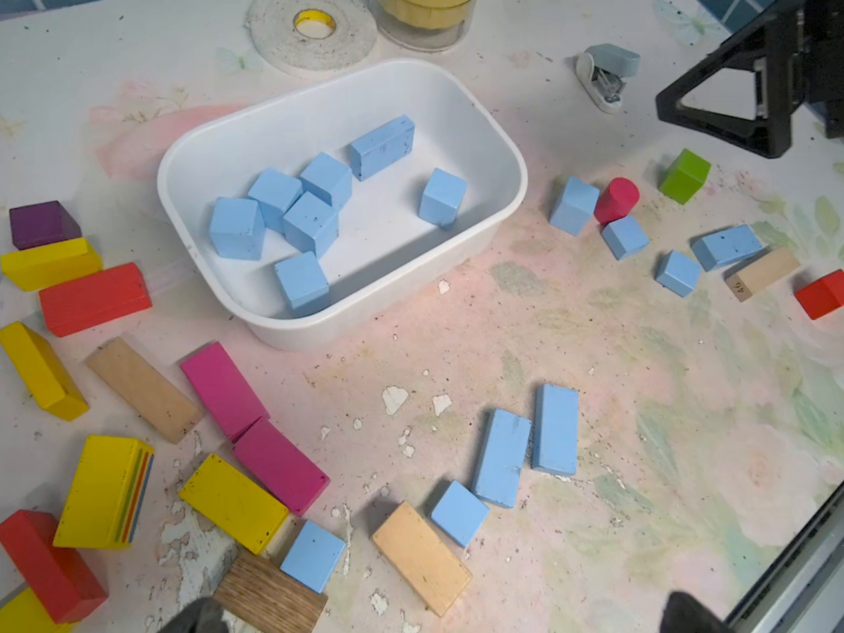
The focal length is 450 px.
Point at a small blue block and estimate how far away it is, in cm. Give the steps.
Position in the image: (461, 513)
Edge pixels: (441, 497), (478, 530)
Span in pixels = sqrt((478 - 441)^2 + (530 - 497)^2) = 50 px
Real span: about 3.1 cm
Depth = focal length * real span / span in pixels = 450 * 3.1 / 50 = 27.9 cm
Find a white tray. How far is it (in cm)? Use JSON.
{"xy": [390, 253], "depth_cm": 37.0}
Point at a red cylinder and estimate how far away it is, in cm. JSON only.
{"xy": [621, 197], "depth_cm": 40.0}
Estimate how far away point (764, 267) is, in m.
0.430
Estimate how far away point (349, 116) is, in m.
0.366
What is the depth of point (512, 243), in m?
0.399
